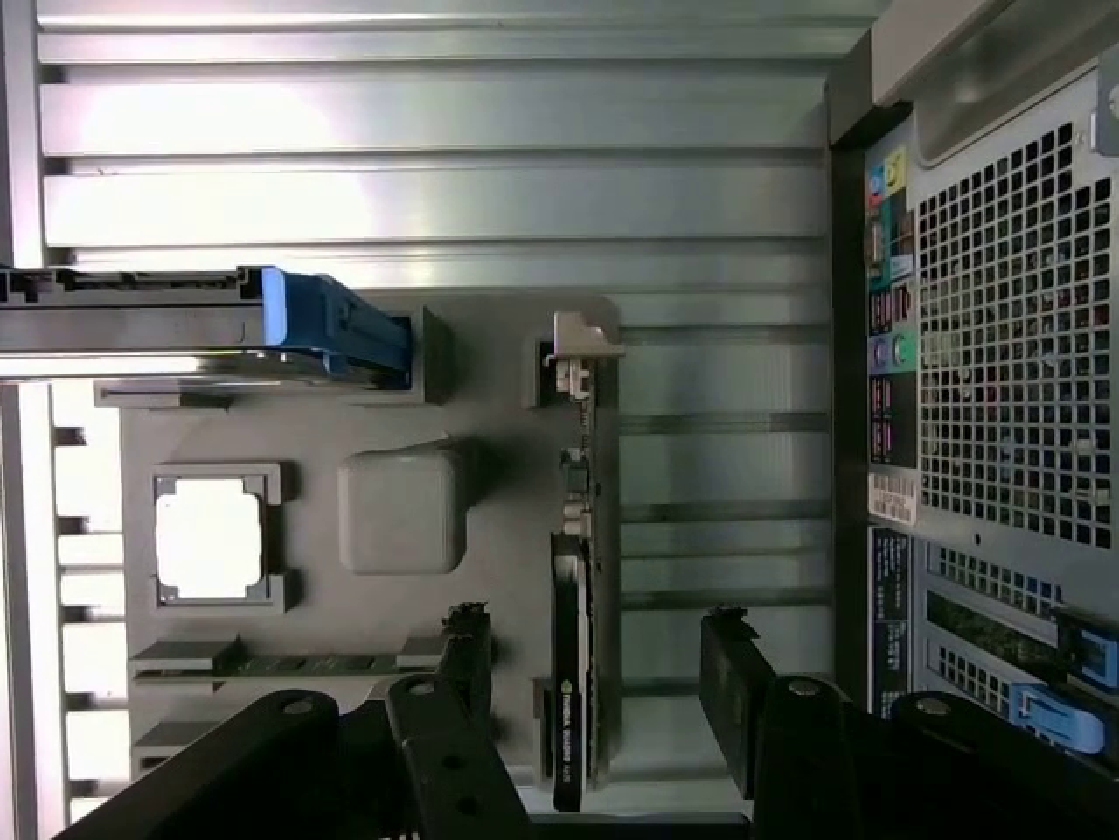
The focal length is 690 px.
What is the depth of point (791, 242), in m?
0.305
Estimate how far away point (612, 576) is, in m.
0.307
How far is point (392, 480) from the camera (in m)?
0.161
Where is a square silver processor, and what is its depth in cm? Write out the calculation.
Pixel: (207, 520)
Edge pixels: (209, 480), (209, 599)
Apparent size = 599 - 480 = 119 px
True size ≈ 5.0 cm
Depth = focal length · true size / apparent size = 690 · 5.0 / 119 = 29.0 cm
